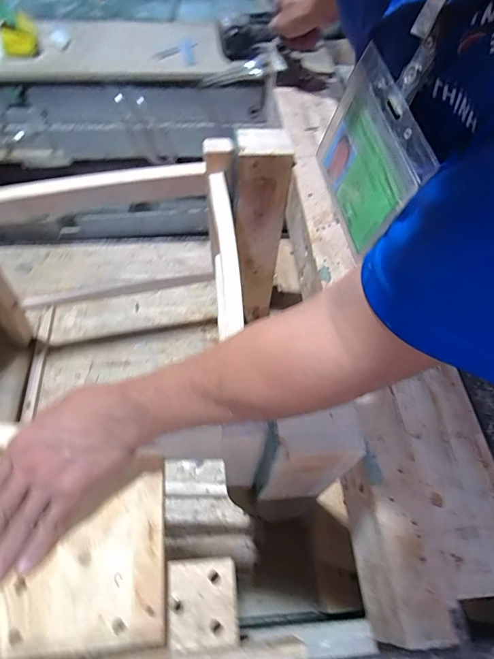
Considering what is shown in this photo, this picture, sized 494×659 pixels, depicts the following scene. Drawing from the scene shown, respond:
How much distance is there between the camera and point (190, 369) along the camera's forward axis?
32.9cm

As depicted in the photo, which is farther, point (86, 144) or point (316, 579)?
point (86, 144)

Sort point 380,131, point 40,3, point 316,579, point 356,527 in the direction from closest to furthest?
1. point 380,131
2. point 356,527
3. point 316,579
4. point 40,3

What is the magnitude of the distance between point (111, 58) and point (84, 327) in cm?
56.1

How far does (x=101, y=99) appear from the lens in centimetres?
80.2

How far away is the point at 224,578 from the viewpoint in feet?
1.22

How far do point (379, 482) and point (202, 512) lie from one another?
1.556 ft

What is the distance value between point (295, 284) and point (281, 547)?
55.8cm

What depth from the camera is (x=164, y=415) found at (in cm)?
34.2

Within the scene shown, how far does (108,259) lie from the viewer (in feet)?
3.52

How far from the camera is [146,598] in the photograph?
13.57 inches

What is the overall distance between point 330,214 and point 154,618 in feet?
1.59

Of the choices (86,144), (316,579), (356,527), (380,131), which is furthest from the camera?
(86,144)

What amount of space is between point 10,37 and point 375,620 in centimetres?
106.7

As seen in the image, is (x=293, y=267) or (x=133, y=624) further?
(x=293, y=267)

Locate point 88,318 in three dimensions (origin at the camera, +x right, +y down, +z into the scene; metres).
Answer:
(-0.376, -0.027, 0.967)

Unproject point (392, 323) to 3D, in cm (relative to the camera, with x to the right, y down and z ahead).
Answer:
(7.8, -0.3, 21.9)

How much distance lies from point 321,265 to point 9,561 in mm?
432

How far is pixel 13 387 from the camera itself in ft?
2.81

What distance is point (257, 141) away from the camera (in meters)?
0.59

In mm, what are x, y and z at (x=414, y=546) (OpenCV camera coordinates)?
(138, 178, 334)

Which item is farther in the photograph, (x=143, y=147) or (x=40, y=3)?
(x=40, y=3)

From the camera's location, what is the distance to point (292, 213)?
1.976 feet
